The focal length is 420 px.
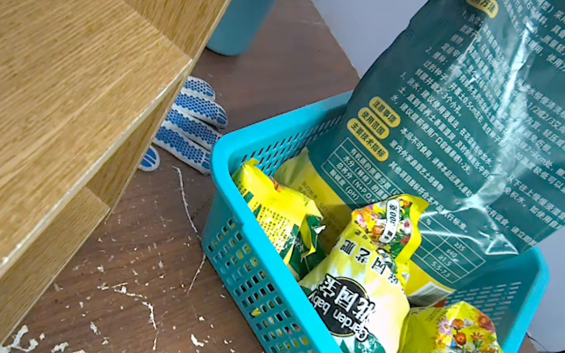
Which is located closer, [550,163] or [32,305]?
[32,305]

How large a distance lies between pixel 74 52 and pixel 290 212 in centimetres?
19.7

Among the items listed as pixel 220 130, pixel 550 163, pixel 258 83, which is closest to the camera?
pixel 550 163

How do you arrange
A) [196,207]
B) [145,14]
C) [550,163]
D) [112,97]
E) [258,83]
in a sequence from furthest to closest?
[258,83] > [196,207] > [550,163] > [145,14] > [112,97]

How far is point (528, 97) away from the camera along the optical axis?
0.362 metres

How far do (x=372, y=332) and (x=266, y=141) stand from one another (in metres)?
0.155

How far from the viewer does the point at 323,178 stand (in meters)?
0.379

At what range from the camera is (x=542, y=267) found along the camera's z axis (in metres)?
0.508

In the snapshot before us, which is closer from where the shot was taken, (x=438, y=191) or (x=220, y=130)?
(x=438, y=191)

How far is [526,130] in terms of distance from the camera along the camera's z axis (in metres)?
0.365

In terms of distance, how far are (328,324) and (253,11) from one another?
352mm

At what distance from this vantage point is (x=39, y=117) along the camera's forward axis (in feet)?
0.510

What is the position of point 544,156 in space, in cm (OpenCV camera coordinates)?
(18.7, -1.1, 36.4)

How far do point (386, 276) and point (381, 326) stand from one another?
0.033 meters

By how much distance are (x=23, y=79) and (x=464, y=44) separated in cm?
29.6

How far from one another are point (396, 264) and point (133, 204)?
0.224m

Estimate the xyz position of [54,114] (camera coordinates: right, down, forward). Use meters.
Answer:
(-0.092, -0.024, 0.160)

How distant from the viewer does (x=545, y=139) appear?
1.191 ft

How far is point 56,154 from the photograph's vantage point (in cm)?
15.1

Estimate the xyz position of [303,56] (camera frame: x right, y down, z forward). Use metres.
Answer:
(0.023, -0.164, 0.675)

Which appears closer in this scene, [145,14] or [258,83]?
[145,14]

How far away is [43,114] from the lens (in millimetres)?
157

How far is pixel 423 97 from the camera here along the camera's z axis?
35.3cm
